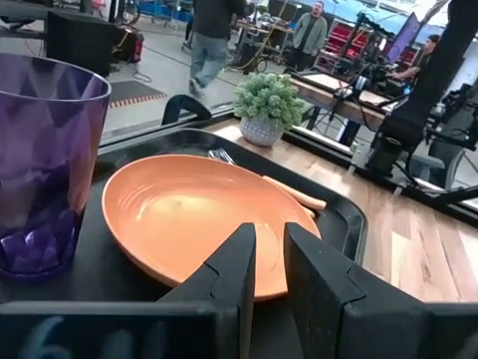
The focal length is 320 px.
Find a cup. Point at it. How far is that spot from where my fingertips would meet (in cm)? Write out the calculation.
Where the fingertips would meet: at (273, 238), depth ≈ 11.0 cm
Cup: at (27, 159), depth ≈ 20.4 cm
Ahead = object depth - fingertip depth = 20.4 - 11.0 = 9.4 cm
Right of the fingertips ≈ -14.8 cm
Down from the fingertips ≈ -3.4 cm
Distance = √(ahead² + right² + down²) = √(9.4² + (-14.8)² + (-3.4)²) = 17.9 cm
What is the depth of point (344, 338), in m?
0.060
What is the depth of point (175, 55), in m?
5.208
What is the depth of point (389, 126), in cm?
66.5
